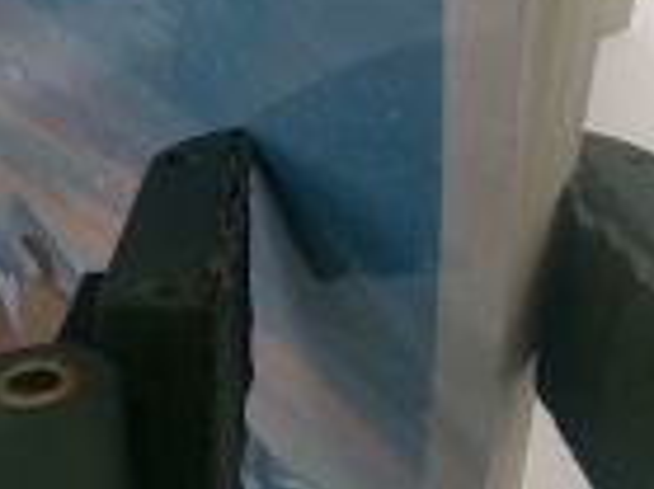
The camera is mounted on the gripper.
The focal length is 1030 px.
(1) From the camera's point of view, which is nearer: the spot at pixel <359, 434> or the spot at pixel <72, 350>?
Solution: spot at pixel <72, 350>
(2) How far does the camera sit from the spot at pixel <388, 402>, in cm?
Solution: 9.9
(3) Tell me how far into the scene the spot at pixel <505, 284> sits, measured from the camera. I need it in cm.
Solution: 8.3
